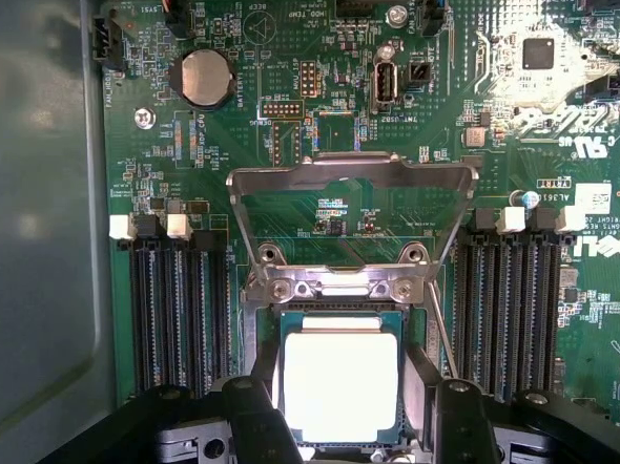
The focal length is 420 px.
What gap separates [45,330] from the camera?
0.416ft

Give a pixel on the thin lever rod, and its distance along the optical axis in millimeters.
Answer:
(445, 335), 155 millimeters

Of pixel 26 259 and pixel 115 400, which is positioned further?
pixel 115 400

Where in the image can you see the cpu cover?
(354,174)

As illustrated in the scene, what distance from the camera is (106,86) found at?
0.509 feet

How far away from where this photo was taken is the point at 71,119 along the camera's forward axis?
0.141 m

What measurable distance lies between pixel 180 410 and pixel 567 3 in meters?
0.183

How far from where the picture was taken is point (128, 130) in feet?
0.512

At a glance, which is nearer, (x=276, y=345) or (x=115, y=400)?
(x=276, y=345)

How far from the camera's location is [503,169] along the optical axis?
0.154 m

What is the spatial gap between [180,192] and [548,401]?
0.440ft

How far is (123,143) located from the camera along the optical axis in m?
0.157

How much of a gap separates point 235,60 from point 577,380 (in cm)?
18.0

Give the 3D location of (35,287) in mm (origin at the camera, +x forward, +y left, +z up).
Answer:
(122, 83, -17)

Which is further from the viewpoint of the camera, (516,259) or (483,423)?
(516,259)

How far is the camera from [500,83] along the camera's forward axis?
5.97 inches

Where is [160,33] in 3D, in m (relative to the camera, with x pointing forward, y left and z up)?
(0.153, 0.056, 0.074)

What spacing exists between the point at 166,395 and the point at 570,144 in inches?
6.26

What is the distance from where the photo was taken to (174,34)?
15.0 cm
